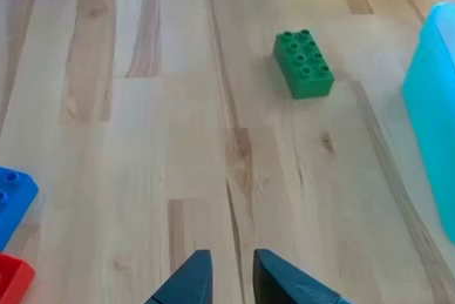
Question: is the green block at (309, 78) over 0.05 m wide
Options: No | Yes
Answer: No

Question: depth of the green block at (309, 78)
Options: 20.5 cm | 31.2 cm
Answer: 31.2 cm

